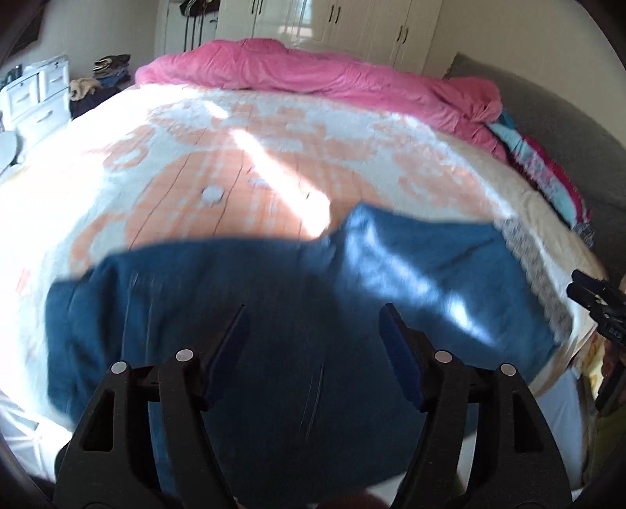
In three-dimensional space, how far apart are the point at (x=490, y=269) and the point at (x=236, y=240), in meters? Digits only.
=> 0.265
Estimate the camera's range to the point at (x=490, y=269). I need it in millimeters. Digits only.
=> 220
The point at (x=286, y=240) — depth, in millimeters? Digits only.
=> 192
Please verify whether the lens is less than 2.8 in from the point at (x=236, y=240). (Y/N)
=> N
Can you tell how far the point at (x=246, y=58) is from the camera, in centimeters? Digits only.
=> 58.0
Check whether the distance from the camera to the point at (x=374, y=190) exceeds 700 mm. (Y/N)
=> N
